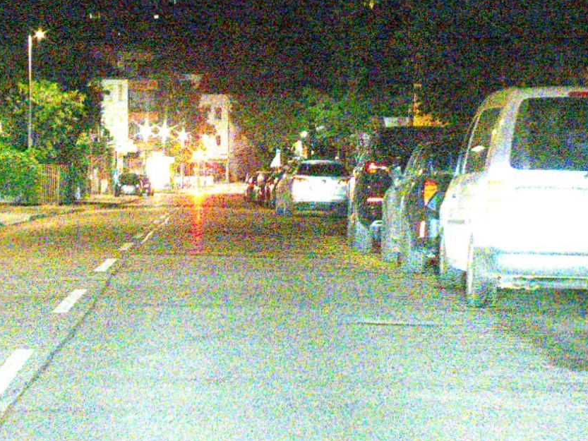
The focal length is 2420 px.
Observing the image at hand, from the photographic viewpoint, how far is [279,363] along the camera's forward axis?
47.2 ft

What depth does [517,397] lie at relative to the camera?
1284cm

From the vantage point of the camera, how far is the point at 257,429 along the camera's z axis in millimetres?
11340

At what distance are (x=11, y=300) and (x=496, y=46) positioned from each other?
30.0 m

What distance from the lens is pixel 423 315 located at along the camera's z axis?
18.1 m

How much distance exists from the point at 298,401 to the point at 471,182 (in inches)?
360

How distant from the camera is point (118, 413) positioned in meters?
11.9

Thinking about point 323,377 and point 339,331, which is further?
point 339,331

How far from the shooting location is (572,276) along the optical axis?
19.6 meters

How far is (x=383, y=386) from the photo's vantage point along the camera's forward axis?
13337mm

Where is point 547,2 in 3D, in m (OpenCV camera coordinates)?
(3.97, -3.39, 37.80)

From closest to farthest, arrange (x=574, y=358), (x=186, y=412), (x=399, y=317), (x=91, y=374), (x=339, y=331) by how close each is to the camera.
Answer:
(x=186, y=412), (x=91, y=374), (x=574, y=358), (x=339, y=331), (x=399, y=317)

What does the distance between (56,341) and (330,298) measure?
4687 millimetres

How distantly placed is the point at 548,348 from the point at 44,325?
3.55 meters

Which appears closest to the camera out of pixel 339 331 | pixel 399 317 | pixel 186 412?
pixel 186 412

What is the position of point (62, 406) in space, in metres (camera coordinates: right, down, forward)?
(-1.17, 0.94, 12.25)

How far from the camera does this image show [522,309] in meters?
19.1

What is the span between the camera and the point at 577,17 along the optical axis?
3789cm

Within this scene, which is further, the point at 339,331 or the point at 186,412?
the point at 339,331

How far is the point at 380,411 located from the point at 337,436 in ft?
3.20

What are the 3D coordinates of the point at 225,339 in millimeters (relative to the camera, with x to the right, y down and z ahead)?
(-448, 775, 15891)

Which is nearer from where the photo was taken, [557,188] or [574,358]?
[574,358]

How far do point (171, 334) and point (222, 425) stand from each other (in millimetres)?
4512
